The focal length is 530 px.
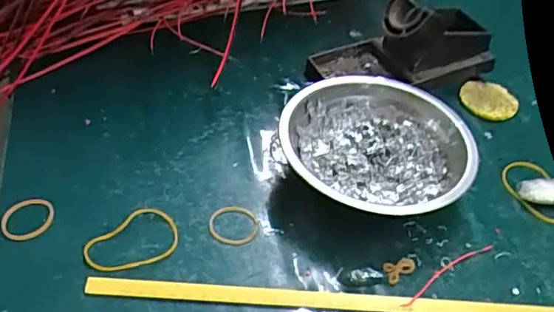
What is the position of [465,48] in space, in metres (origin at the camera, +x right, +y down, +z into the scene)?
(0.155, -0.088, 0.440)

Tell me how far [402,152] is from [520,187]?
85 mm

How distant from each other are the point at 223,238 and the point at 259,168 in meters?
0.062

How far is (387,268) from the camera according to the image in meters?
0.323

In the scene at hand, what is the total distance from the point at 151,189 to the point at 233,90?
0.119 metres

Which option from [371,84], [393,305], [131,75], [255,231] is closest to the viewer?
[393,305]

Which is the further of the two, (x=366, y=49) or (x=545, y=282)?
(x=366, y=49)

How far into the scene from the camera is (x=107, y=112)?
40.1 cm

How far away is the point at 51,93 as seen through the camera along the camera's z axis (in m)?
0.413

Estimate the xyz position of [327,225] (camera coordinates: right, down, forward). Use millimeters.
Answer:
(33, 45, 347)

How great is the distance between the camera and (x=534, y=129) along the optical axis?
431 mm

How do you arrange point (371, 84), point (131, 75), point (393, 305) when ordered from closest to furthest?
1. point (393, 305)
2. point (371, 84)
3. point (131, 75)

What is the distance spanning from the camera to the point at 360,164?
1.240 ft

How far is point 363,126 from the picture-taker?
401 mm

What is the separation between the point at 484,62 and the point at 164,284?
324mm

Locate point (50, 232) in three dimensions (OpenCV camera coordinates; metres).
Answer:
(-0.137, 0.046, 0.324)

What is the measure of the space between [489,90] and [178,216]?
0.941 feet

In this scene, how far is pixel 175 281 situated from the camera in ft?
0.996

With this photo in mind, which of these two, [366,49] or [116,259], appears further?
[366,49]

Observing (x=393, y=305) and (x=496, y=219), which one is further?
(x=496, y=219)

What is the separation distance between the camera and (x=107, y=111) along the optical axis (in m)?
0.401

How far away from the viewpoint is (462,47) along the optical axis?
0.437 m

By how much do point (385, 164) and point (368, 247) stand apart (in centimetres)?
7.1
